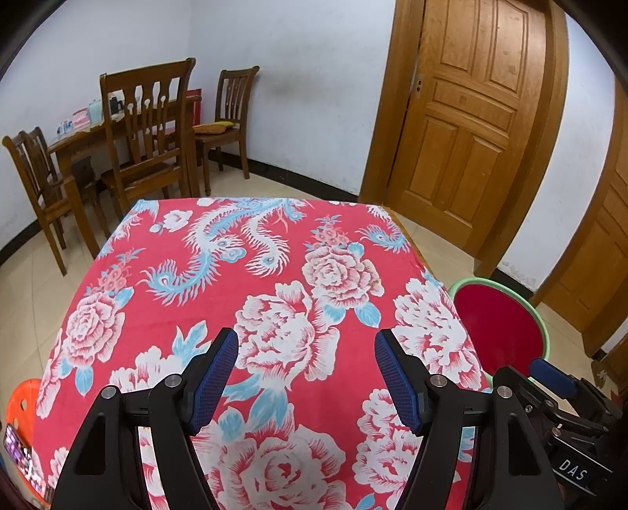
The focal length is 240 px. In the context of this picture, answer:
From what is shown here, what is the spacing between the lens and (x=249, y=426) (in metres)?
0.177

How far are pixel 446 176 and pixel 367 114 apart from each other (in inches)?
24.47

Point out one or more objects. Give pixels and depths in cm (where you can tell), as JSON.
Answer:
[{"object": "orange stool", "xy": [20, 400]}, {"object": "wooden door", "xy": [479, 117], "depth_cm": 93.1}, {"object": "wooden dining table", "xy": [79, 141]}, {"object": "red floral tablecloth", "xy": [236, 274], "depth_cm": 30.9}]

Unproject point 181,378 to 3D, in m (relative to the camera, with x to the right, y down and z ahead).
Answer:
(-0.046, 0.040, 0.072)

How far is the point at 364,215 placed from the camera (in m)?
0.465

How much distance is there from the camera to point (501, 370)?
4.41 inches

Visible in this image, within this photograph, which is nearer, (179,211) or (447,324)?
(447,324)

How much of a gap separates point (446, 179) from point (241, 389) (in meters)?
1.579

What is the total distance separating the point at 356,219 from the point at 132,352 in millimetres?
419

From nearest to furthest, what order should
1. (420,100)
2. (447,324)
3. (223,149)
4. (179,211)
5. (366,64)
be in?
(447,324) → (179,211) → (366,64) → (420,100) → (223,149)

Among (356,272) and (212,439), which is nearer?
(212,439)

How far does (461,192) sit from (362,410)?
1.520 meters

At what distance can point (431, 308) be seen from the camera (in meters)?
0.301

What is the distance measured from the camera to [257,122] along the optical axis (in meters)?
1.561

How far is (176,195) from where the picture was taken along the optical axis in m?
1.347

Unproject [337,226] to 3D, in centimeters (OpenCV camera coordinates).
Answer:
(5.1, -7.4, 42.2)

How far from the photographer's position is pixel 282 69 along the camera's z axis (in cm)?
120.8

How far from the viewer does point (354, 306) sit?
0.960 ft
